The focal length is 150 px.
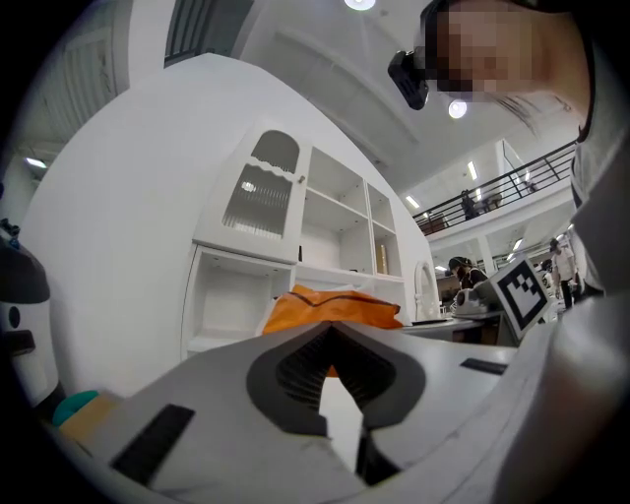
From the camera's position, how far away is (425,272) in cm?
167.0

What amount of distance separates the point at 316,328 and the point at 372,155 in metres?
5.38

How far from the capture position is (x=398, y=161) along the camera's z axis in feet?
13.67

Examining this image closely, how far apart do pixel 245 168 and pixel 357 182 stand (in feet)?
2.29

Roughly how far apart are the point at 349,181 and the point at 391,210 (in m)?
0.35

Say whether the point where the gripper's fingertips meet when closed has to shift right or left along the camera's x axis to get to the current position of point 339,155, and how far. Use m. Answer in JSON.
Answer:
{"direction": "right", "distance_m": 0.163}

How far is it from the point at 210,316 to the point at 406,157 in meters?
5.67

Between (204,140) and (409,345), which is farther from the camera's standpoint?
(204,140)

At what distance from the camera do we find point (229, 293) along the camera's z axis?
1.663ft

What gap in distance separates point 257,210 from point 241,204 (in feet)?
0.16

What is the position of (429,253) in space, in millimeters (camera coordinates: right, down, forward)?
(1772, 70, 2111)

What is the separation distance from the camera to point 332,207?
0.68 meters

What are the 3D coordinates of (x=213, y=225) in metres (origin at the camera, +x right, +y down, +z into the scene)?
(-0.278, -0.060, 0.330)

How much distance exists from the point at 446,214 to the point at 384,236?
473.4 centimetres

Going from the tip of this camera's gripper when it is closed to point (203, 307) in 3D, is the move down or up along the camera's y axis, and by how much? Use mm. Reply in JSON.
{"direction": "down", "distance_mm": 156}

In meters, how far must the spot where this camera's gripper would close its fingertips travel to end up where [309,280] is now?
0.61

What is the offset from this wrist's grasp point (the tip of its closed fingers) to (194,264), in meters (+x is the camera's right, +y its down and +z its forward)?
(-0.315, -0.017, 0.185)

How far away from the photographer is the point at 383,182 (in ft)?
5.63

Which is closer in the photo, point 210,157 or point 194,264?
point 194,264

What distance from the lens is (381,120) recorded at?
10.245 ft

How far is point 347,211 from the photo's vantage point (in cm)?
70.1

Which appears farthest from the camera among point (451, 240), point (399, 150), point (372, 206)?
point (399, 150)

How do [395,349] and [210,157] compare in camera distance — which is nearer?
[395,349]

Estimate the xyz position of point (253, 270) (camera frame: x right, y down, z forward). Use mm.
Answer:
(-235, 73, 485)

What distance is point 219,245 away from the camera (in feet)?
1.08

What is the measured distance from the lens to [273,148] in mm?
510

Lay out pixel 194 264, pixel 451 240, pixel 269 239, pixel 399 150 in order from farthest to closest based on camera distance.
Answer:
pixel 399 150 > pixel 451 240 > pixel 269 239 > pixel 194 264
